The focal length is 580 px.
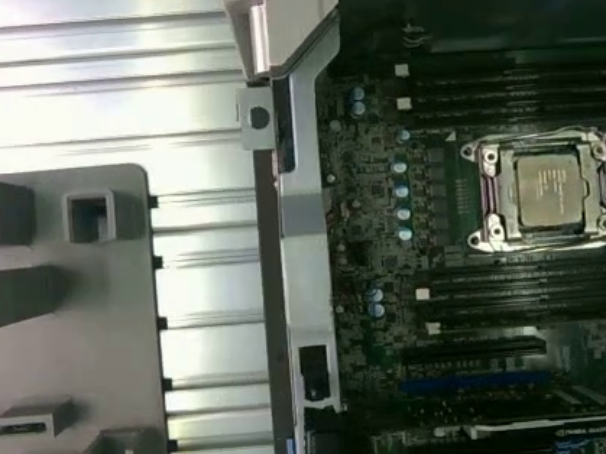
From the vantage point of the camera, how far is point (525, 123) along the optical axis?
0.359 m

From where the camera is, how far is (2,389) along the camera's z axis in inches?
14.24

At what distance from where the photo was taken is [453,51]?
35.9 centimetres

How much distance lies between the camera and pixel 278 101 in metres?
0.222

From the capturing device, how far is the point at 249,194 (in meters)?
0.374

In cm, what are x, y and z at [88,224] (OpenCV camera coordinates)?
(-13.0, -0.1, 34.8)

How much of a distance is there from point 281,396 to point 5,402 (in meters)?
0.176

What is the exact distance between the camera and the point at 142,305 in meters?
0.367

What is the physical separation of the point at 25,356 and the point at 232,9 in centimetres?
26.5

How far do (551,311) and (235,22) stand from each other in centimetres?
26.0

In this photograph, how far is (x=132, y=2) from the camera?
1.229 ft

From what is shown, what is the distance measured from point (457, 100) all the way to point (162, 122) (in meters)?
0.190

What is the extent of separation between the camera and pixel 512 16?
310mm

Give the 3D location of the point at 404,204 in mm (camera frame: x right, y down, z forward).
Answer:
(63, -14, 357)

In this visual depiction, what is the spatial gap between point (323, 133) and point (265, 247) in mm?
80

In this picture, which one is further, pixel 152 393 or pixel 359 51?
pixel 152 393

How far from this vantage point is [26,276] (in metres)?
0.326

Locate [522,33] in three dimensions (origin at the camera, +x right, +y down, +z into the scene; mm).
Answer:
(133, -117, 344)

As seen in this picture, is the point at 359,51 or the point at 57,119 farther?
the point at 57,119

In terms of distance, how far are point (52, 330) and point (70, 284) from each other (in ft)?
0.102
